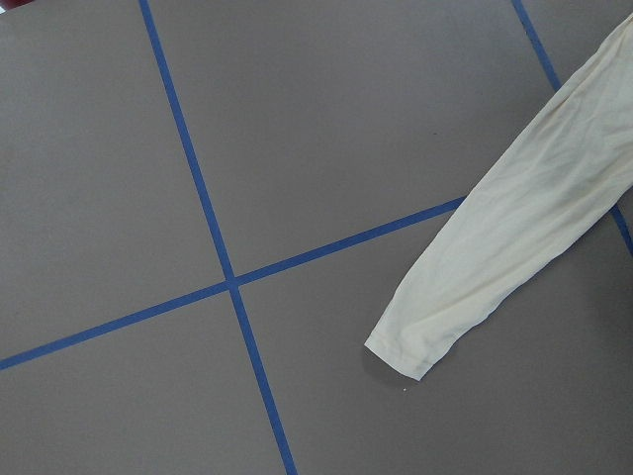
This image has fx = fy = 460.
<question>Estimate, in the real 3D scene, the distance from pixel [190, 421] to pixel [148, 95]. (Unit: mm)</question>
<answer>358 mm</answer>
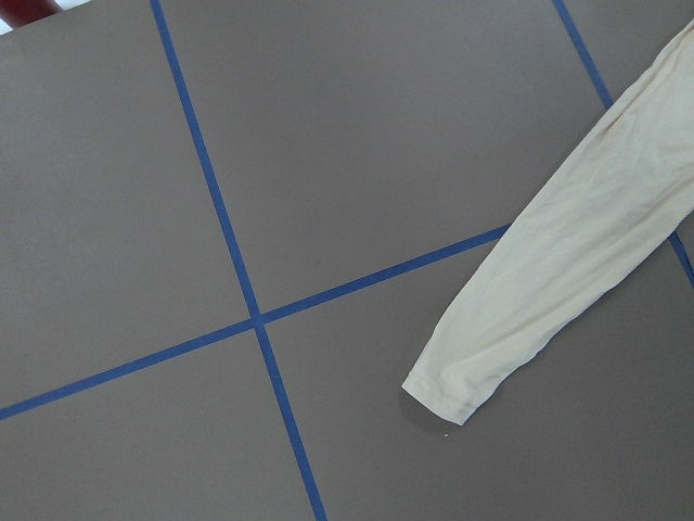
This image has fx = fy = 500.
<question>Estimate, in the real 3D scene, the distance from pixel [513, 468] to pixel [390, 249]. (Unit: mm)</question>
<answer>229 mm</answer>
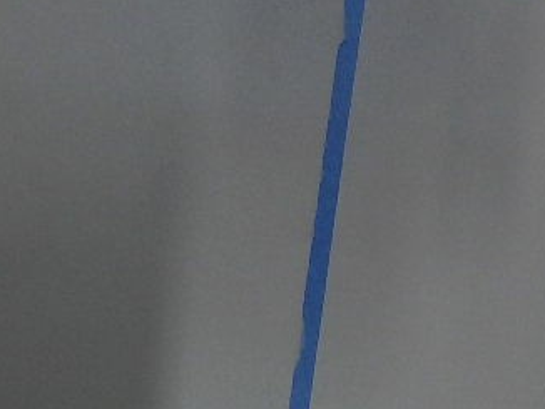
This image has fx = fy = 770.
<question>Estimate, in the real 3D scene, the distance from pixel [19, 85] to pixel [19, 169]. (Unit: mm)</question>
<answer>40 mm</answer>
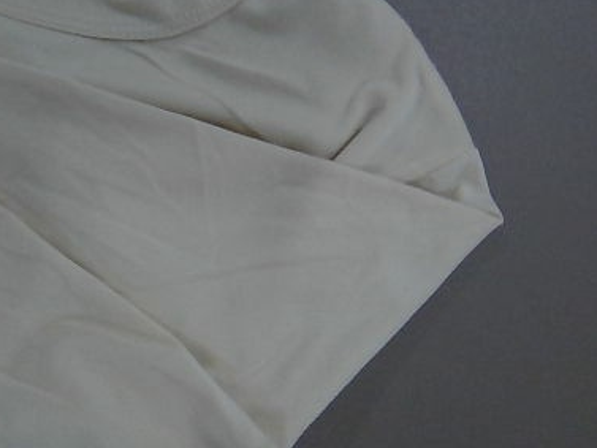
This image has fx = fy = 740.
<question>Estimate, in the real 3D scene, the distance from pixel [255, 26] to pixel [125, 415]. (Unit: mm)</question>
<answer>159 mm</answer>
